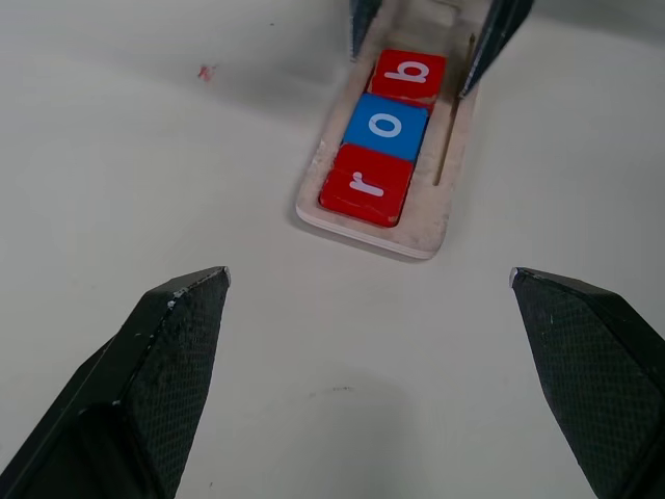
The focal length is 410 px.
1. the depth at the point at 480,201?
16.9 centimeters
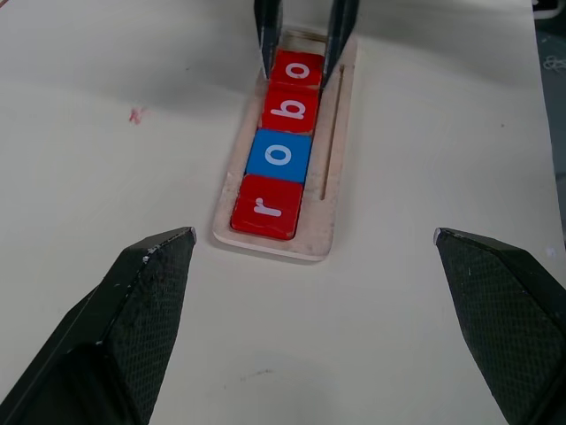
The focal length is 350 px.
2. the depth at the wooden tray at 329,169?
18.9 centimeters
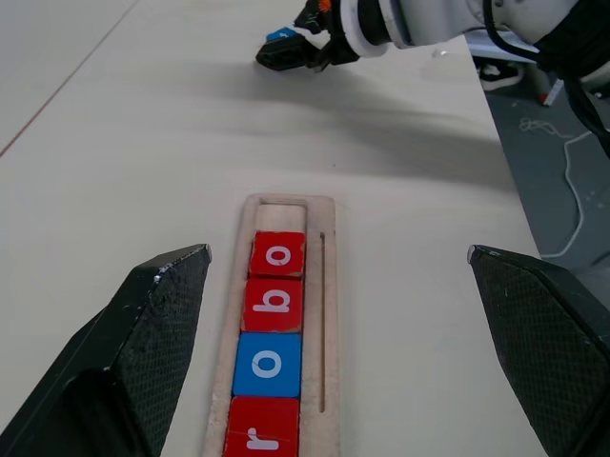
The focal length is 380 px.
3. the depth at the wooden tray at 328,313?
20.1 centimeters
